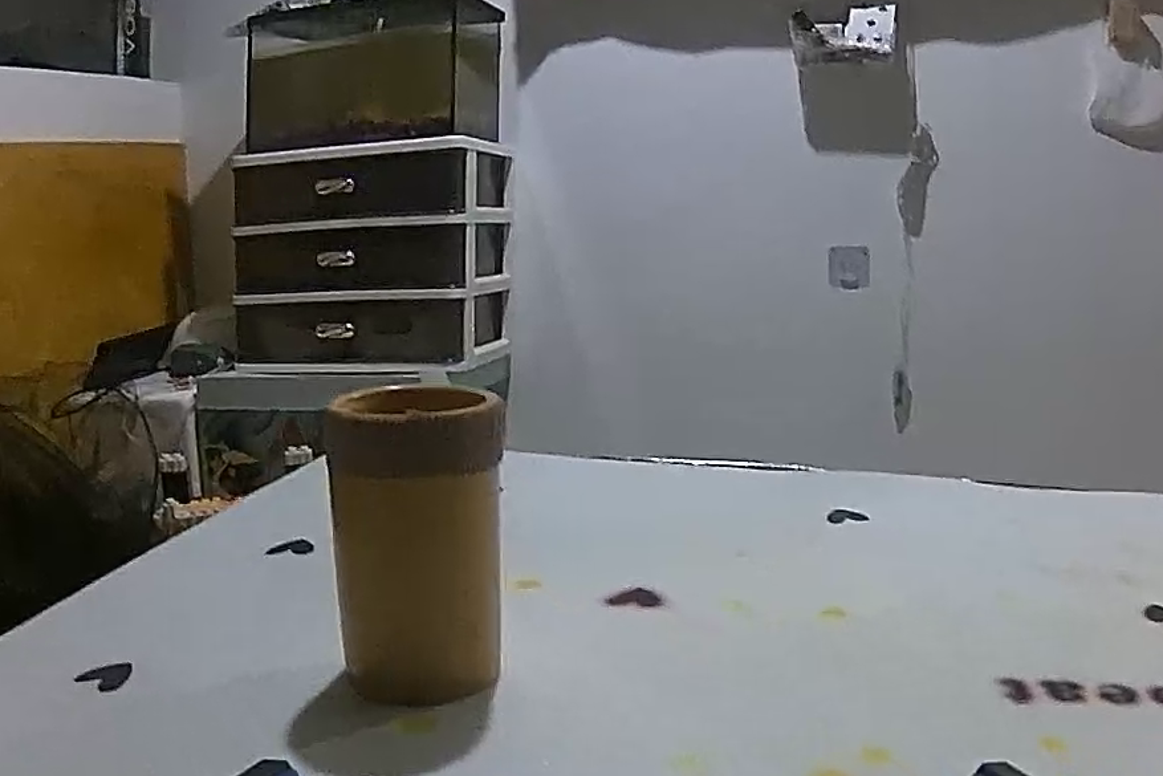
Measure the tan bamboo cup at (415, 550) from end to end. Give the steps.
Real size ≈ 13.4 cm
Opposite edges: (415, 386), (415, 705)
Size in the image = 705 − 386 = 319 px
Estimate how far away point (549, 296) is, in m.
1.33
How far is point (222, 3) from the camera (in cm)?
126.7
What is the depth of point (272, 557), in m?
0.55
